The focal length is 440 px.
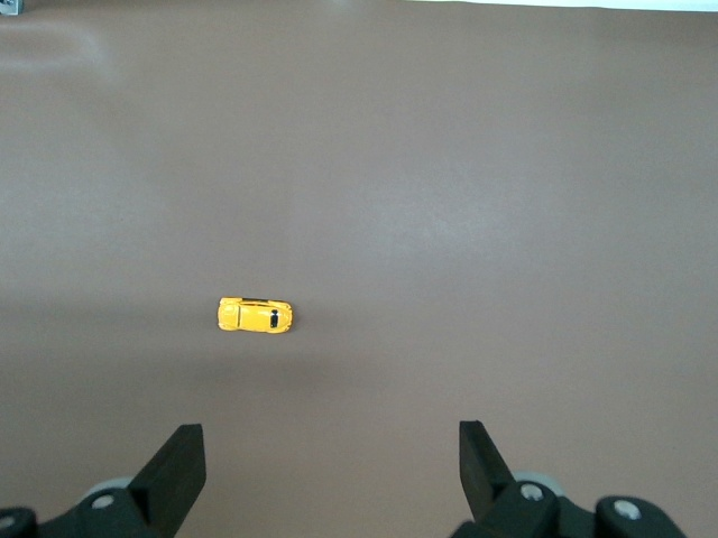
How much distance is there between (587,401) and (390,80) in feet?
1.804

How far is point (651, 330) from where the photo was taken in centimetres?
62.7

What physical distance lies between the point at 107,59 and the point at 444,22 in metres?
0.495

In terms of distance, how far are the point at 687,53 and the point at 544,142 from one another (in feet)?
0.780

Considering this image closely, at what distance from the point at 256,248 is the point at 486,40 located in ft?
1.469

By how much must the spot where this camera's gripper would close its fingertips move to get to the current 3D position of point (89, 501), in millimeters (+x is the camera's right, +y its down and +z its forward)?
(-54, -5, -62)

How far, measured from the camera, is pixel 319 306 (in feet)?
2.086

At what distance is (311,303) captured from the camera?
0.636m

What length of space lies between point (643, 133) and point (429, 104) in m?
0.312

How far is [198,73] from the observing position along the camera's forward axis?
62.8 cm

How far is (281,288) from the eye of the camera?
2.087ft

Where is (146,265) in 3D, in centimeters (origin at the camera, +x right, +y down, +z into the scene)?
(-31.8, -0.8, 63.8)

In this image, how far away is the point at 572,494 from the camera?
0.636 metres

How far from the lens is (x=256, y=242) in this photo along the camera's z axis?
0.635 meters

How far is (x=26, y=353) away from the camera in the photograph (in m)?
0.644

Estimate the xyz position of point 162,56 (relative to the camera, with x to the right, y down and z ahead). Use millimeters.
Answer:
(-292, -313, 629)

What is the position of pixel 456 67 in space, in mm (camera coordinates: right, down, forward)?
(136, -293, 622)

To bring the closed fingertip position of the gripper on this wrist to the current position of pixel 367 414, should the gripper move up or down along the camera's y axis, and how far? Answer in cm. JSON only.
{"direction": "down", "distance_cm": 15.2}

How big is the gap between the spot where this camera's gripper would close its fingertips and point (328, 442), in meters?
0.517

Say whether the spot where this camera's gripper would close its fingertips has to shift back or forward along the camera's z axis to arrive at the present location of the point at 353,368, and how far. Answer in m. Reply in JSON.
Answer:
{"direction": "forward", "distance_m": 0.473}

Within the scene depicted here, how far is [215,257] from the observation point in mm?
636

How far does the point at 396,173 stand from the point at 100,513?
0.576m
